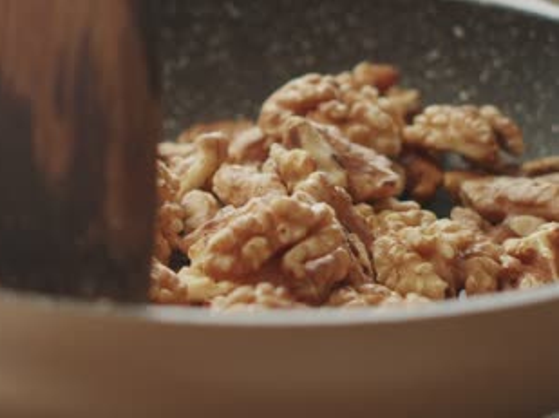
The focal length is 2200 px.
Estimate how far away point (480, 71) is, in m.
0.550
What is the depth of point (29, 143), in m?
0.368
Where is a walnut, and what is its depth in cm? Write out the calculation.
Location: (277, 245)
Opposite edges: (187, 237), (360, 259)
Size in pixels = sqrt((360 - 187)^2 + (259 - 237)^2) = 174 px
Physical size: about 3.4 cm
Distance = focal length * physical size / size in pixels = 2200 * 3.4 / 174 = 43.0 cm
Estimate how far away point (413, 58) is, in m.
0.559
